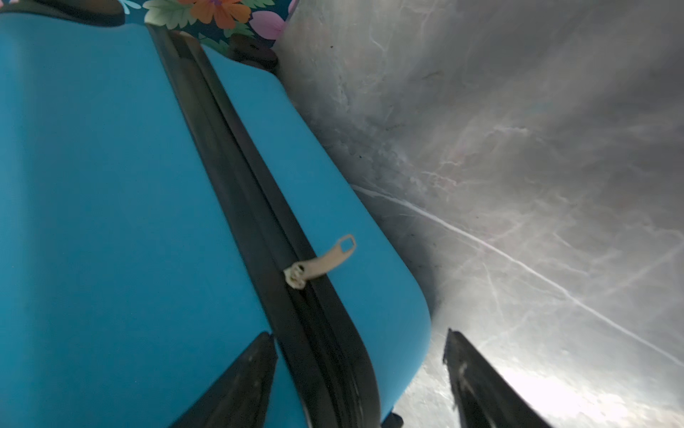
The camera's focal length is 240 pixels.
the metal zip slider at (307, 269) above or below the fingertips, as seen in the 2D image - Above.
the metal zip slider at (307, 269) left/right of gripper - Left.
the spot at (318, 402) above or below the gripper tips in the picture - Below.
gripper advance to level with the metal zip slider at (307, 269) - 1.3 inches.
